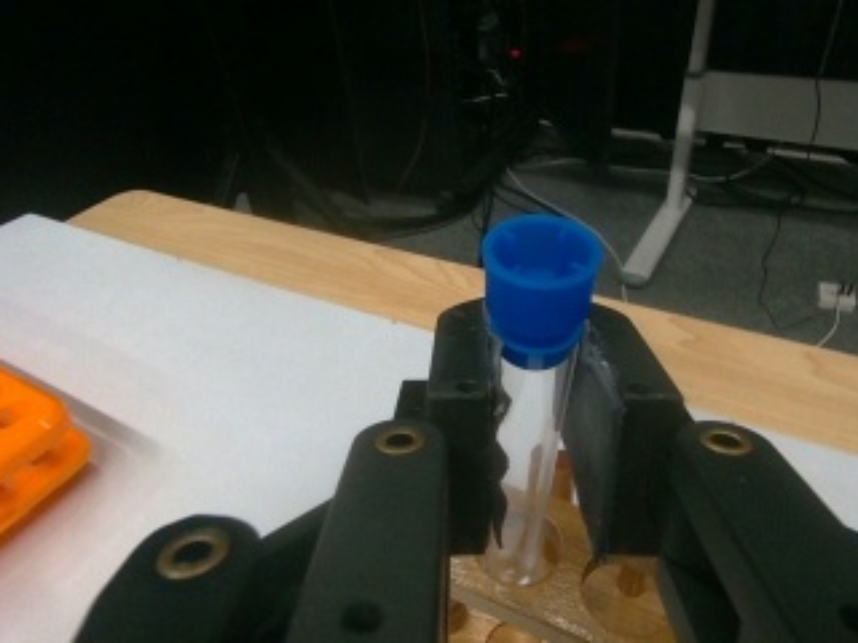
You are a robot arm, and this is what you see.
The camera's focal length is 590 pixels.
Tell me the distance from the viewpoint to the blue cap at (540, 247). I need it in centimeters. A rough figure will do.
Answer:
7 centimeters.
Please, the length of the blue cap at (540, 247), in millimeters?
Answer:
20 millimeters.
